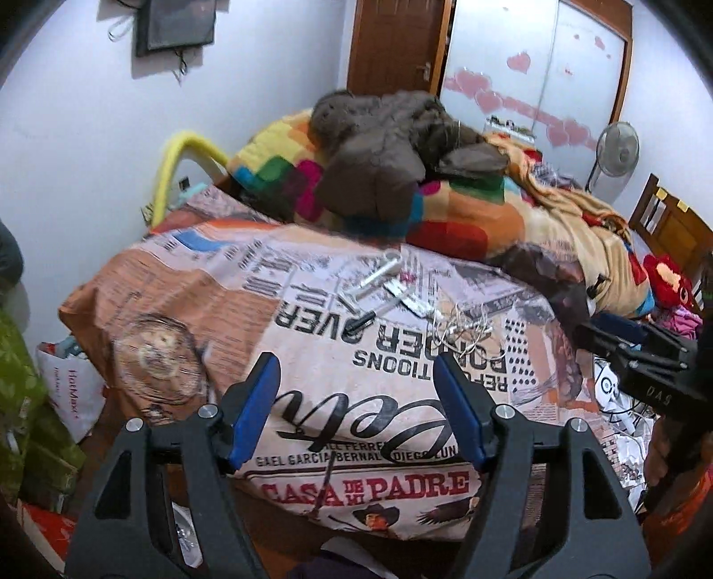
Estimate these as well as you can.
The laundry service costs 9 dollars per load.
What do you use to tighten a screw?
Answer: A screwdriver
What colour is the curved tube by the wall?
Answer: Yellow
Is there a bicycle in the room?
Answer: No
Need depth of the printed bedspread @ (312, 401) from the camera. (Unit: cm) Number only.
Answer: 28.3
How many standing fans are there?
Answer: One
Pick the nearer of the colourful blanket @ (468, 214) and the surface at (257, 99).
Answer: colourful blanket @ (468, 214)
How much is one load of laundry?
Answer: 9 dollars
the depth at the spot @ (363, 322) (cm)? Number only.
Answer: 36.0
